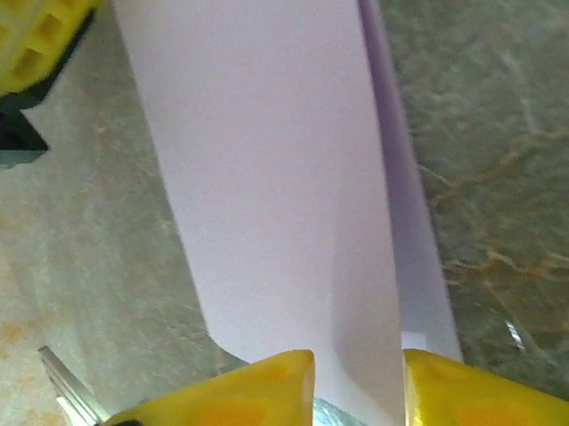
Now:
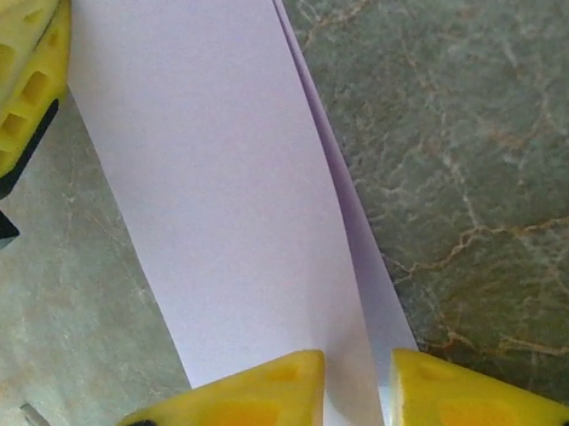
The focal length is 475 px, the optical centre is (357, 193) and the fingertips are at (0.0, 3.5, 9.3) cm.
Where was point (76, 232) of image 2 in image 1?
[104, 165]
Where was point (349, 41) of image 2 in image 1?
out of view
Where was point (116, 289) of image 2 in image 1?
[140, 223]
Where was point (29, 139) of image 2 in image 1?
[65, 47]
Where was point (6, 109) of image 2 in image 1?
[45, 7]
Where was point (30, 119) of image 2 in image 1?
[67, 24]
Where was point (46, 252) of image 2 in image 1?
[72, 187]
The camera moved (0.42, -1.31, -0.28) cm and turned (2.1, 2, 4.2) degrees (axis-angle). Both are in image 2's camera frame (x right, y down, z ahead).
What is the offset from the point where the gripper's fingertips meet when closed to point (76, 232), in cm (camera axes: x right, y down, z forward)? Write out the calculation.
Same point in image 1: (104, 165)
Lens distortion: small
Without the rotation = (104, 165) rotated by (-2.1, -2, -4.2) degrees = (82, 202)
Parallax in y = 202 - 232 = -30 px
Pixels from centre = 202 - 193 = 9 px
Depth = (focal length × move down - pixels from centre × move ahead) / parallax = (475 × (-1.31) - 9 × (-0.28)) / (-30) = (-622.25 - (-2.52)) / (-30) = -619.73 / (-30) = 20.7 cm
Right of the camera = (x - centre x) × depth / focal length = (76 - 357) × 20.7 / 475 = -12.2 cm
Down from the camera = (y - centre y) × depth / focal length = (232 - 193) × 20.7 / 475 = 1.7 cm
From the fingertips = (right, down, depth) - fingertips = (-12.2, 1.7, 20.7) - (0.0, 3.5, 9.3) = (-12.2, -1.8, 11.4) cm
Between the fingers? no
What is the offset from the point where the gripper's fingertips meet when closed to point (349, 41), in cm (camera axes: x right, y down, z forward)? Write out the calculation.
Same point in image 1: out of view, so can't triangulate
Depth by eye ≈ 7.4 cm
Right of the camera = (x - centre x) × depth / focal length = (349 - 357) × 7.4 / 475 = -0.1 cm
Down from the camera = (y - centre y) × depth / focal length = (41 - 193) × 7.4 / 475 = -2.4 cm
From the fingertips = (right, down, depth) - fingertips = (-0.1, -2.4, 7.4) - (0.0, 3.5, 9.3) = (-0.1, -5.9, -1.9) cm
Between the fingers? no
